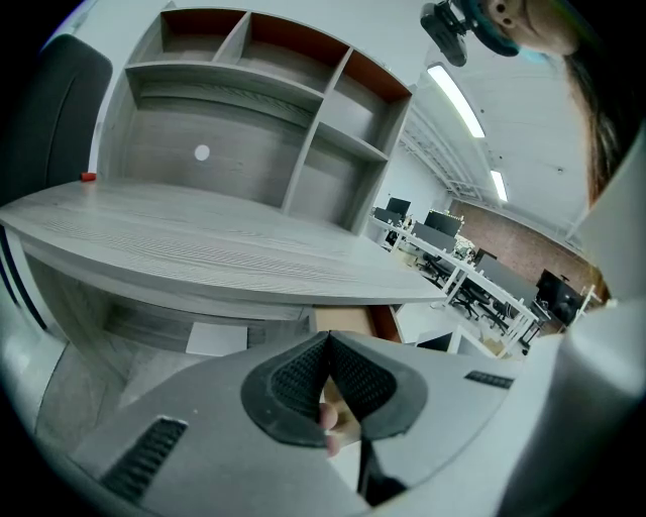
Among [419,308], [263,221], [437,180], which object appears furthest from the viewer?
[437,180]

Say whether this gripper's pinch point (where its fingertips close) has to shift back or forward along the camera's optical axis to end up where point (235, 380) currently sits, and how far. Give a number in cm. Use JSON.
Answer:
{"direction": "back", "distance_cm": 6.3}

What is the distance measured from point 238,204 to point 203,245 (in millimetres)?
262

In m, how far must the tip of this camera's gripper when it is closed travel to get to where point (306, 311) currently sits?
0.11

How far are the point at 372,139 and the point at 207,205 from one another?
585 mm

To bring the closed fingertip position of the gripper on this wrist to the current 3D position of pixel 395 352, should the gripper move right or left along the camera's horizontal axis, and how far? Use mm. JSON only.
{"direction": "right", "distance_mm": 29}

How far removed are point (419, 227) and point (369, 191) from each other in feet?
7.70

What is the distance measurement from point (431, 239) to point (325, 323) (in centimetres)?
250.0

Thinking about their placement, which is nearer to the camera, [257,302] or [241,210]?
[257,302]

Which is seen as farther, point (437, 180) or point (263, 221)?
point (437, 180)

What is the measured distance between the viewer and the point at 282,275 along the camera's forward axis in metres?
0.15

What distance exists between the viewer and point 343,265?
228 mm

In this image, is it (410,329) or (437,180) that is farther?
(437,180)

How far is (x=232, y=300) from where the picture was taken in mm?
160

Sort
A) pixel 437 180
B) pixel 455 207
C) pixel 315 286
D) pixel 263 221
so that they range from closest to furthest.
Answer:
pixel 315 286 → pixel 263 221 → pixel 437 180 → pixel 455 207

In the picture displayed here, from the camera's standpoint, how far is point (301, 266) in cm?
17.9

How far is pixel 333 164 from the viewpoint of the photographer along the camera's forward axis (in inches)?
19.49

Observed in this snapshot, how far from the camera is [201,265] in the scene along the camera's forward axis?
0.11 metres

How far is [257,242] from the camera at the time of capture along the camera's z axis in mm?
194

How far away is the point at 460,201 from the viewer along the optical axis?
3825mm

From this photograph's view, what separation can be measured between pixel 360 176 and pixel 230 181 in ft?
1.51

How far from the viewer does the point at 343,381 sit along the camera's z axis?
8.2cm

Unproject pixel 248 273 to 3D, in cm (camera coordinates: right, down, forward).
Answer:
(-6.9, 1.5, 13.0)

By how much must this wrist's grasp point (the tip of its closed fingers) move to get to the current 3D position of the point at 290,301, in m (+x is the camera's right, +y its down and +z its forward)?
(-0.039, -0.013, 0.021)

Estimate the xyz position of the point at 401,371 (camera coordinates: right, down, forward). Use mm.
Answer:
(32, 48, 51)

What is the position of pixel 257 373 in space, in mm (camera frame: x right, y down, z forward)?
(-29, 51, 54)

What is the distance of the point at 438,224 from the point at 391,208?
1.18 meters
